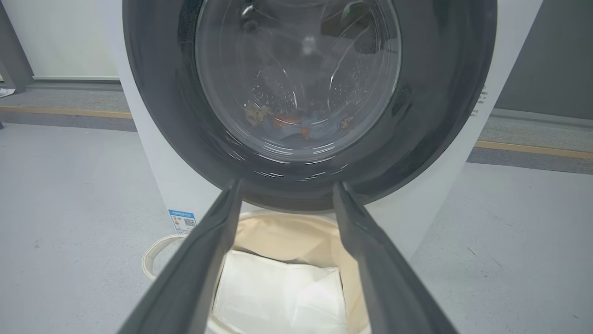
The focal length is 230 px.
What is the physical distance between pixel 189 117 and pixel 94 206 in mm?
666

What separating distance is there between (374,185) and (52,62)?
218.5 centimetres

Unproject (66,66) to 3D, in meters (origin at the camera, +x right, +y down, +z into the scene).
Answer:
(-1.541, -0.645, 1.443)

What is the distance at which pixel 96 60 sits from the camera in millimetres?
1410

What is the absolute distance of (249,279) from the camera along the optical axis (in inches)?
17.89

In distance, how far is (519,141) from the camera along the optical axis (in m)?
1.047

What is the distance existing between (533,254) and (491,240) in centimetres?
11.9

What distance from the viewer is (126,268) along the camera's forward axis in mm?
568

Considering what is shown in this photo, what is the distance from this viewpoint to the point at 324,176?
0.408 metres

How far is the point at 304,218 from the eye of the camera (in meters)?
0.476

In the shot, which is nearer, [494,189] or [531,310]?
[531,310]

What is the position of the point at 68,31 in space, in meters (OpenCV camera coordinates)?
(-1.412, -0.807, 1.316)

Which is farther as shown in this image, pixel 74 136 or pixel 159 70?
pixel 74 136

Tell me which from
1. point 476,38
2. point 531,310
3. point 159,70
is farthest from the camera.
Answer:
point 531,310

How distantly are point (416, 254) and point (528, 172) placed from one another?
0.885 m

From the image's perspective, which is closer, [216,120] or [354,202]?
[354,202]

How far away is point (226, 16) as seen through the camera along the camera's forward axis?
0.338 metres

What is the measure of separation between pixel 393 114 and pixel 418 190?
0.172m

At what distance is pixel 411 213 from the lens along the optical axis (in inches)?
17.94

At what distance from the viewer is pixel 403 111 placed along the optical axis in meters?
0.328

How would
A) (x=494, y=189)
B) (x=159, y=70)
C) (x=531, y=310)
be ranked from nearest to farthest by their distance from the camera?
(x=159, y=70) → (x=531, y=310) → (x=494, y=189)

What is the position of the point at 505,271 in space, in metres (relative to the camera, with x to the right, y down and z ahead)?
(0.586, 0.306, 0.608)

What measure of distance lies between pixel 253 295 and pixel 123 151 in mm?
1020
